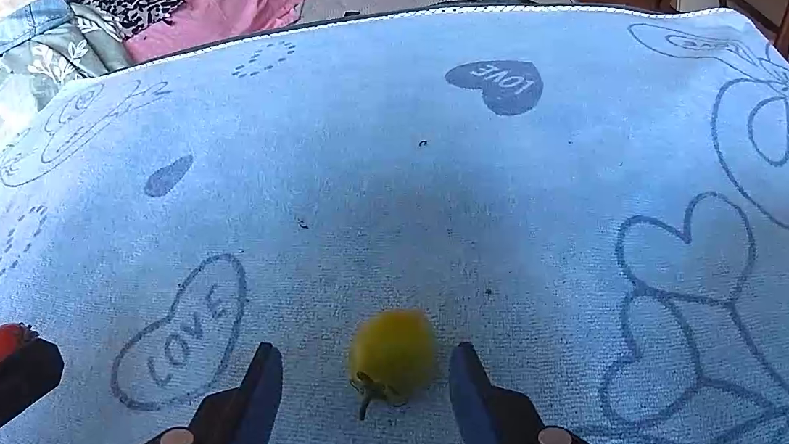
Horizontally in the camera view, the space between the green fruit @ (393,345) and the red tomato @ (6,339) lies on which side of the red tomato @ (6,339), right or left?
Right.
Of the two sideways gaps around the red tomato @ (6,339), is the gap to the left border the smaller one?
Yes.
